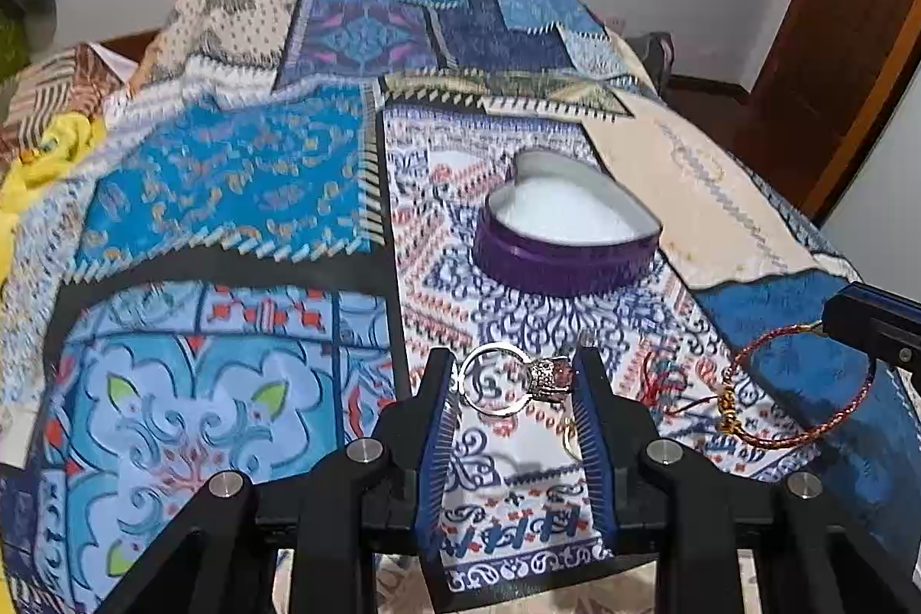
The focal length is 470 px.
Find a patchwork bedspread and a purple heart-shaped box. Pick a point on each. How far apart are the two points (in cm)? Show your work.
Patchwork bedspread: at (254, 267), depth ≈ 21.3 cm
Purple heart-shaped box: at (555, 198), depth ≈ 27.3 cm
Gap across the image ≈ 16.1 cm
Depth gap = 27.3 - 21.3 = 6.0 cm
Distance = sqrt(gap across the image^2 + depth gap^2) = sqrt(16.1^2 + 6.0^2) = 17.2 cm
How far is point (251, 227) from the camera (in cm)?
23.6
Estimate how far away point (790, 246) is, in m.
0.344
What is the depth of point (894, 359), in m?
0.117
